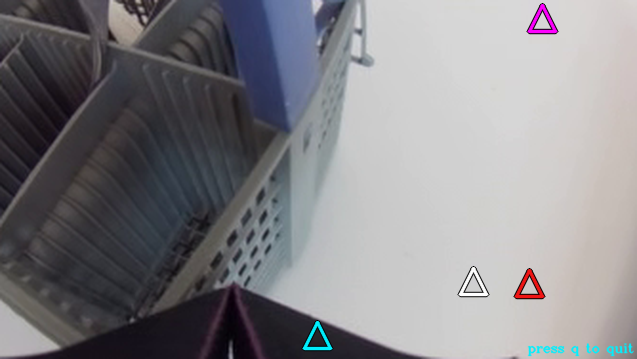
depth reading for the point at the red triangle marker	20.7cm
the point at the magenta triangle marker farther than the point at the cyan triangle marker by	23.8cm
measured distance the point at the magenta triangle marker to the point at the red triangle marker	22.1cm
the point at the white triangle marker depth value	20.7cm
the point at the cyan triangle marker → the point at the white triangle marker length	16.2cm
